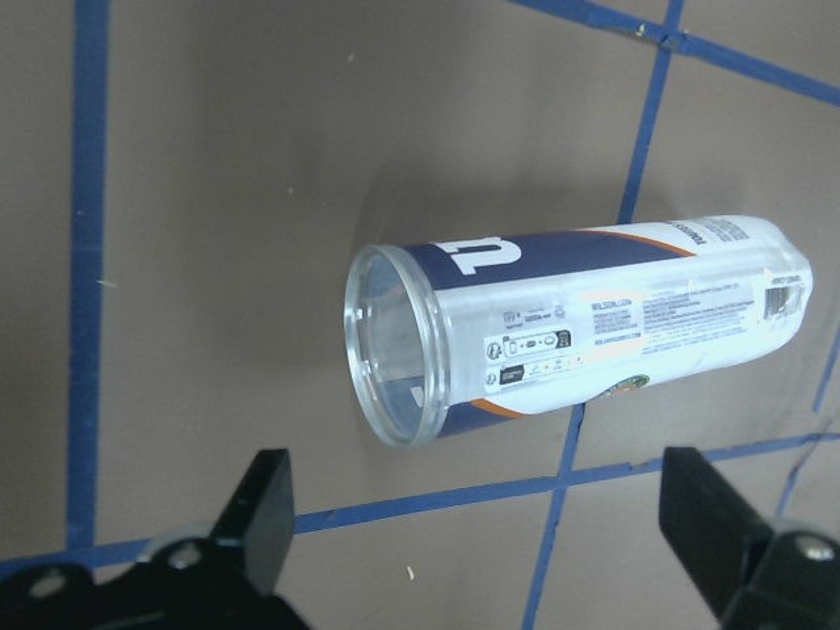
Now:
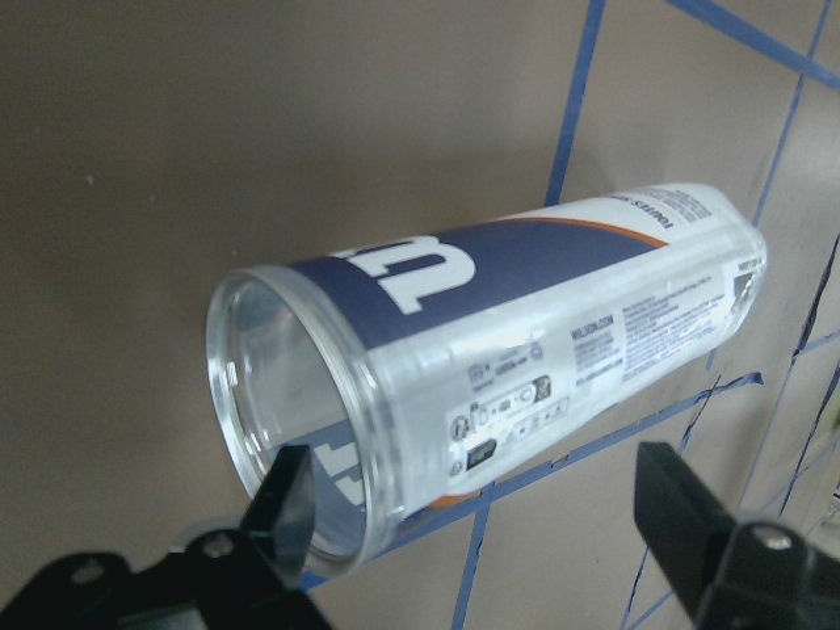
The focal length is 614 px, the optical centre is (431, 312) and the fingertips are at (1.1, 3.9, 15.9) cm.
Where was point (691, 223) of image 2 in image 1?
[724, 242]
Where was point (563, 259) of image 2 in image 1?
[594, 255]
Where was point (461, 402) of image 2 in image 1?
[496, 333]
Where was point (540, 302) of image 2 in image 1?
[566, 280]
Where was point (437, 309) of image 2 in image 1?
[487, 274]
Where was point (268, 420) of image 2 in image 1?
[378, 352]
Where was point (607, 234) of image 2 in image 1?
[638, 243]
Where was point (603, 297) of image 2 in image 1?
[624, 284]
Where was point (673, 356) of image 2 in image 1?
[698, 344]
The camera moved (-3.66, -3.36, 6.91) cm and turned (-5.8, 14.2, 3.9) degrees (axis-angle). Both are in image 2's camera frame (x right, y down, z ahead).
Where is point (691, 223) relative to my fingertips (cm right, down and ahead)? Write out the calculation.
Match in image 1: (724, 242)
Lens distortion: small
With the camera's turn undone = (724, 242) rotated by (5.8, -14.2, -3.9) degrees = (550, 172)
Shift in x = 550 − 691 = -141 px
Pixels from centre = 550 − 431 = 119 px
Depth = (focal length × move right − pixels from centre × move ahead) ÷ shift = (614 × (-3.66) − 119 × 6.91) ÷ (-141) = (-2247.24 − 822.29) ÷ (-141) = -3069.53 ÷ (-141) = 21.8 cm
Right of the camera = (x − centre x) × depth ÷ focal length = (691 − 431) × 21.8 ÷ 614 = 9.2 cm
Down from the camera = (y − centre y) × depth ÷ focal length = (223 − 312) × 21.8 ÷ 614 = -3.2 cm
From the fingertips = (right, down, depth) − fingertips = (9.2, -3.2, 21.8) − (1.1, 3.9, 15.9) = (8.1, -7.1, 5.9) cm
Is that point where the fingertips would close? no
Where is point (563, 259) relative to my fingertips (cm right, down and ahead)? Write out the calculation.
Match in image 1: (594, 255)
Lens distortion: small
With the camera's turn undone = (594, 255) rotated by (5.8, -14.2, -3.9) degrees = (433, 188)
Shift in x = 433 − 563 = -130 px
Pixels from centre = 433 − 431 = 2 px
Depth = (focal length × move right − pixels from centre × move ahead) ÷ shift = (614 × (-3.66) − 2 × 6.91) ÷ (-130) = (-2247.24 − 13.82) ÷ (-130) = -2261.06 ÷ (-130) = 17.4 cm
Right of the camera = (x − centre x) × depth ÷ focal length = (563 − 431) × 17.4 ÷ 614 = 3.7 cm
Down from the camera = (y − centre y) × depth ÷ focal length = (259 − 312) × 17.4 ÷ 614 = -1.5 cm
From the fingertips = (right, down, depth) − fingertips = (3.7, -1.5, 17.4) − (1.1, 3.9, 15.9) = (2.6, -5.4, 1.5) cm
Is that point where the fingertips would close? no
